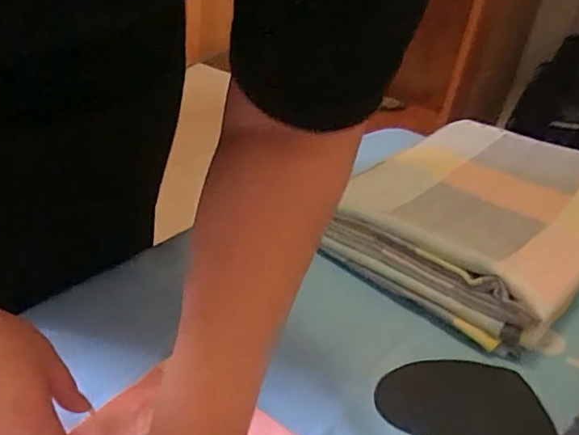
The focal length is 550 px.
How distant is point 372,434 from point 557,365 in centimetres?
20.7

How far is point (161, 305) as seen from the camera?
504mm

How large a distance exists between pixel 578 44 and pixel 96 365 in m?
1.59

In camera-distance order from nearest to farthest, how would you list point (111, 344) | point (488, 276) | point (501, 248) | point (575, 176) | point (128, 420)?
point (128, 420) < point (111, 344) < point (488, 276) < point (501, 248) < point (575, 176)

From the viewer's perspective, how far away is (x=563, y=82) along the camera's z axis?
1.63 metres

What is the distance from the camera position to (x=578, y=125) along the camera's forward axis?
5.161 ft

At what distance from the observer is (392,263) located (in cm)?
56.8

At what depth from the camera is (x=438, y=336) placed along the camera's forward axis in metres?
0.54

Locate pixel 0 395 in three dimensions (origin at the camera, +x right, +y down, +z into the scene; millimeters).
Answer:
(-169, 105, 300)

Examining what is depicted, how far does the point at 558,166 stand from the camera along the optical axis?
764 mm

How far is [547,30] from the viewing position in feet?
5.62

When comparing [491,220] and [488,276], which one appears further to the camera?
[491,220]

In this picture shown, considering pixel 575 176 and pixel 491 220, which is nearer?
pixel 491 220

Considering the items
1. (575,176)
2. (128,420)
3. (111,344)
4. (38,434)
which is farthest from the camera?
(575,176)

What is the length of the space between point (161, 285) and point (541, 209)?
18.31 inches

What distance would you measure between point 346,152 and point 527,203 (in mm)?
460

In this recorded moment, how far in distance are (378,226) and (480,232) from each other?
107mm

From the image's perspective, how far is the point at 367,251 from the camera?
0.58 m

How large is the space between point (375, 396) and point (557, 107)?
1405 mm

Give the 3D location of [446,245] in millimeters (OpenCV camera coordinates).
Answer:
(152, 28, 571)

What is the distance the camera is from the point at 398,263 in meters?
0.57

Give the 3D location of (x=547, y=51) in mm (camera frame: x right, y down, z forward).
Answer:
(725, -472, 1714)

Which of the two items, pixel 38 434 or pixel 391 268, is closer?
pixel 38 434
